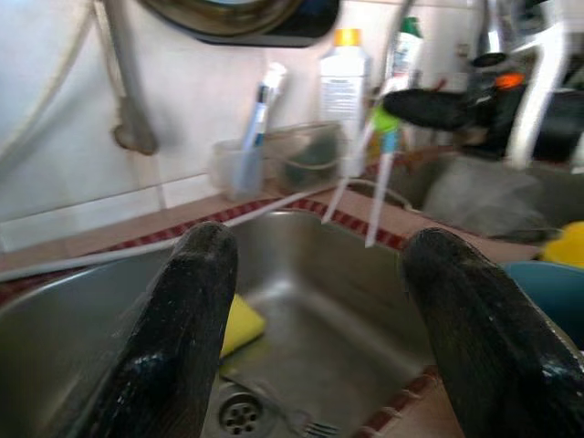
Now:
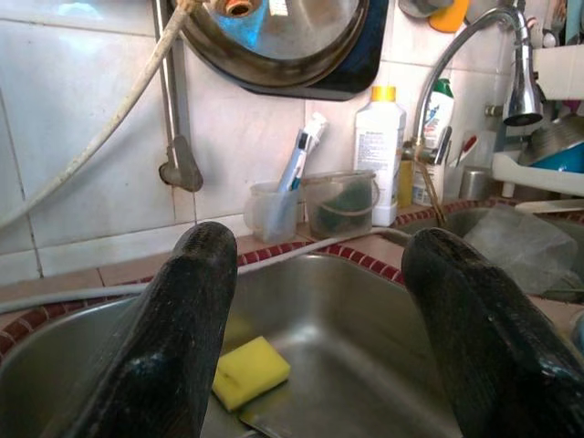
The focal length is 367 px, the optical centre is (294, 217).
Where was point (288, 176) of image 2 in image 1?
[251, 132]
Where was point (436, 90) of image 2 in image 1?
[404, 31]
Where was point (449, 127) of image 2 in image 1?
[419, 70]
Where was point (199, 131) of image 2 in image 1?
[151, 89]
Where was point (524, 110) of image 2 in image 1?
[489, 50]
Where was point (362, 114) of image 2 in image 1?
[326, 61]
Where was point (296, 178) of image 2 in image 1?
[259, 134]
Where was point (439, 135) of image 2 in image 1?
[408, 79]
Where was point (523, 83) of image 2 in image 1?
[489, 19]
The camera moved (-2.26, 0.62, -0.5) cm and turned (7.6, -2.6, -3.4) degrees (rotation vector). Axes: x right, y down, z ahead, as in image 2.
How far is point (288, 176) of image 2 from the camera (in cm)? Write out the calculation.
Same point in image 1: (251, 132)
Lens distortion: small
Corrected for the turn = (251, 132) rotated by (-7.6, 2.6, 3.4) degrees = (272, 180)
Shift in x = 272 − 288 = -16 px
Pixels from centre = 272 − 294 = -22 px
Depth = (focal length × move right − pixels from centre × move ahead) / shift = (367 × (-2.26) − (-22) × (-0.5)) / (-16) = (-829.42 − 11) / (-16) = -840.42 / (-16) = 52.5 cm
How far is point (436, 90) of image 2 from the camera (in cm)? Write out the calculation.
Same point in image 1: (404, 31)
Lens distortion: small
Corrected for the turn = (404, 31) rotated by (-7.6, 2.6, 3.4) degrees = (425, 93)
Shift in x = 425 − 436 = -11 px
Pixels from centre = 425 − 294 = 131 px
Depth = (focal length × move right − pixels from centre × move ahead) / shift = (367 × (-2.26) − 131 × (-0.5)) / (-11) = (-829.42 − (-65.5)) / (-11) = -763.92 / (-11) = 69.4 cm
